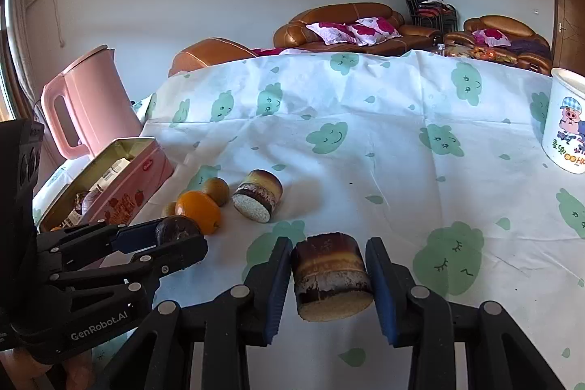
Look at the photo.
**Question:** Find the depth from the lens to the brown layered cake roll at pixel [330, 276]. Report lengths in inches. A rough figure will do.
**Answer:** 4 in

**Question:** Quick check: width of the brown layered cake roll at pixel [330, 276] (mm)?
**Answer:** 30 mm

